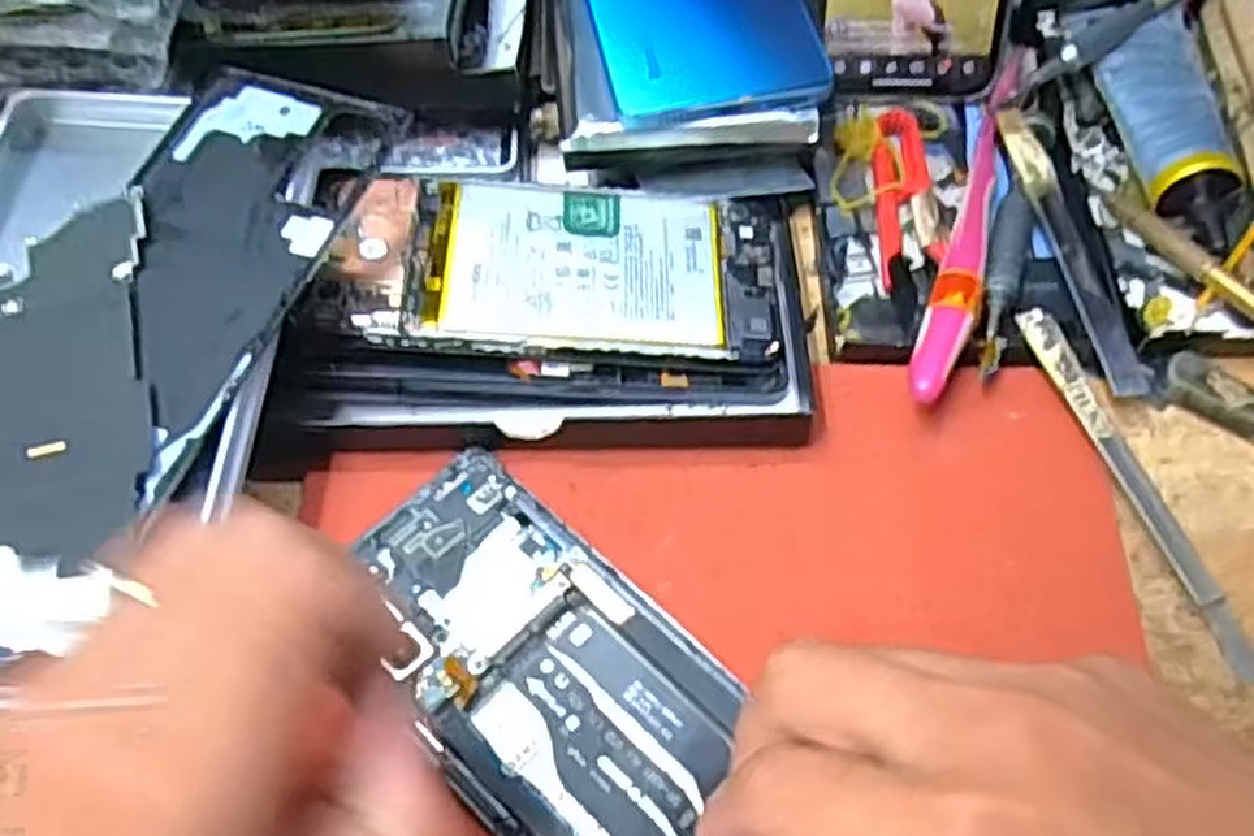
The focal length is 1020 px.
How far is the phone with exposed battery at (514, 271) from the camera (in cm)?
33.9
